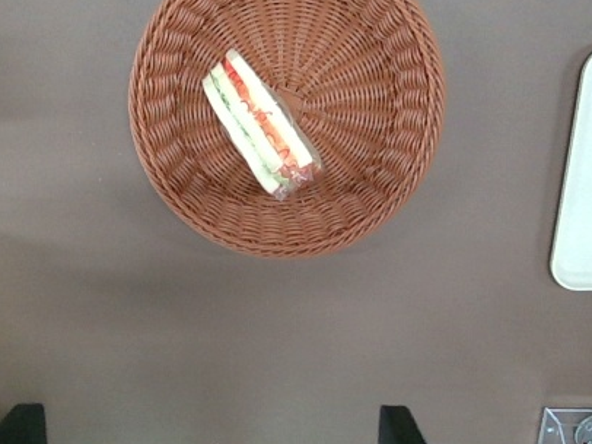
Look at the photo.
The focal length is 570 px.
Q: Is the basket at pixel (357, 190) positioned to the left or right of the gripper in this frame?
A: right
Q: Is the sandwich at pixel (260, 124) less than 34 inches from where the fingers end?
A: yes
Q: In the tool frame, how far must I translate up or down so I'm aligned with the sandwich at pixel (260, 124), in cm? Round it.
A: up: 9 centimetres
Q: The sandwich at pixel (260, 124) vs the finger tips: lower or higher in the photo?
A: higher
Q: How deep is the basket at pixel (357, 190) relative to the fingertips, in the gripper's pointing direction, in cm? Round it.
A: 43 centimetres
